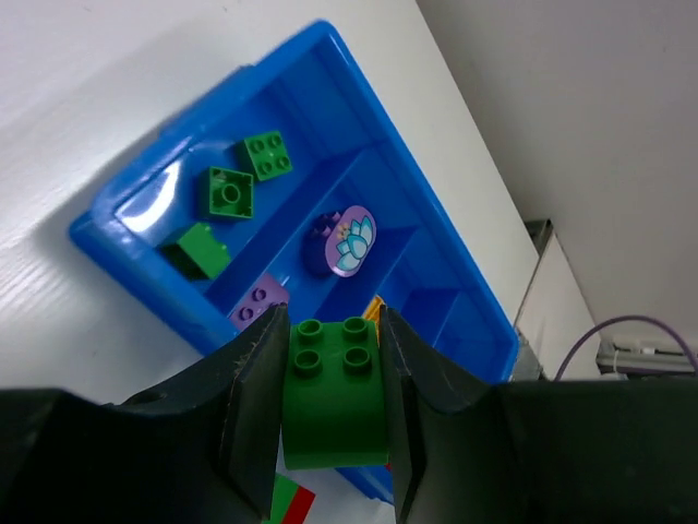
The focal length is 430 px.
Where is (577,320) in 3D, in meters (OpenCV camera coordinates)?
(0.393, 0.101, 0.744)

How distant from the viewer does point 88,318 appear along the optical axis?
0.810ft

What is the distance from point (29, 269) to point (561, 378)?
69.7 cm

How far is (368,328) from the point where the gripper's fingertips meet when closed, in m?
0.013

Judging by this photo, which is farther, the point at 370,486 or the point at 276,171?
the point at 370,486

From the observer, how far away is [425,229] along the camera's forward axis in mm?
364

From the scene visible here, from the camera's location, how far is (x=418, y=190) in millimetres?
335

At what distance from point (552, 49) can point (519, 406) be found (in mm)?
579

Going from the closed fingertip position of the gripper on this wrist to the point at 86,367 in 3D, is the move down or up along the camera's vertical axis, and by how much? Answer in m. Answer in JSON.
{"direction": "down", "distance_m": 0.042}

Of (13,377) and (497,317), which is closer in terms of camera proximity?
(13,377)

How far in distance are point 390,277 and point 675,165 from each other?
1.332 ft

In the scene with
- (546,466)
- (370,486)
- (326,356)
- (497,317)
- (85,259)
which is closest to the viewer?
(546,466)

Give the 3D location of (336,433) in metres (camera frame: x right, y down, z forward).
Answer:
(-0.005, 0.048, 0.119)

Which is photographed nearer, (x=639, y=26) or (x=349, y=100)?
(x=349, y=100)

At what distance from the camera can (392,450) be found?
108 millimetres

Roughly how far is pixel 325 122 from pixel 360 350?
24.1 cm

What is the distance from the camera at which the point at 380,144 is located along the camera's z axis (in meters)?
0.320

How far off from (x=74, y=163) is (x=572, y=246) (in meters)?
0.690

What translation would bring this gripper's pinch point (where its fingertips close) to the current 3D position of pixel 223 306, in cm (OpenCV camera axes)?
(-7.1, 0.8, 10.7)

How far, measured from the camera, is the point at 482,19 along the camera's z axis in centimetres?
51.3

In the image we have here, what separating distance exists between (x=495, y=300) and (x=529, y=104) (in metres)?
0.308

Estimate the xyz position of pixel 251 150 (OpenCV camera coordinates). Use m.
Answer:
(-0.071, -0.079, 0.300)

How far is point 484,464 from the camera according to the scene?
0.144 feet

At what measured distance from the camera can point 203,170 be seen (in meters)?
0.294

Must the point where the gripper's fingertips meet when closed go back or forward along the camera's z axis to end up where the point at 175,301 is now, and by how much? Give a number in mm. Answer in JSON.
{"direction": "forward", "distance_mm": 53}

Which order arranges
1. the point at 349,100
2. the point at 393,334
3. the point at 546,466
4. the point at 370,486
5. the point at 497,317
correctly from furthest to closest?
1. the point at 497,317
2. the point at 370,486
3. the point at 349,100
4. the point at 393,334
5. the point at 546,466

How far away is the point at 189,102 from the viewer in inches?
11.64
